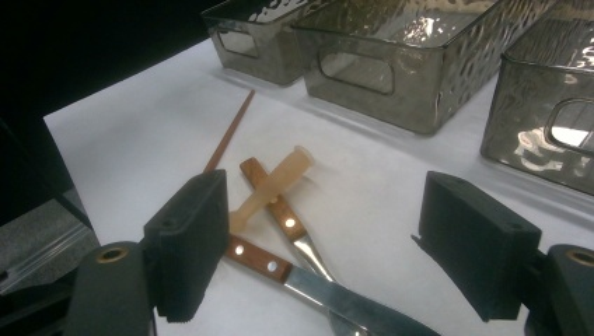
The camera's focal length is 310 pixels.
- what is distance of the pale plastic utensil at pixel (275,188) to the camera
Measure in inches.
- ~8.6 inches
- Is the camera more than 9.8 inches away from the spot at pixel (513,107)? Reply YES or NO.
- NO
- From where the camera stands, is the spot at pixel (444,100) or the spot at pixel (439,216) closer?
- the spot at pixel (439,216)
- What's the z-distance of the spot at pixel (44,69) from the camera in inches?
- ~38.7 inches
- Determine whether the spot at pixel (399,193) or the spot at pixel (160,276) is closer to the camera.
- the spot at pixel (160,276)
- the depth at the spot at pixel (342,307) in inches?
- ~6.3 inches
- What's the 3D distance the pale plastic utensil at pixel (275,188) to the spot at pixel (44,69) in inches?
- ~45.8 inches
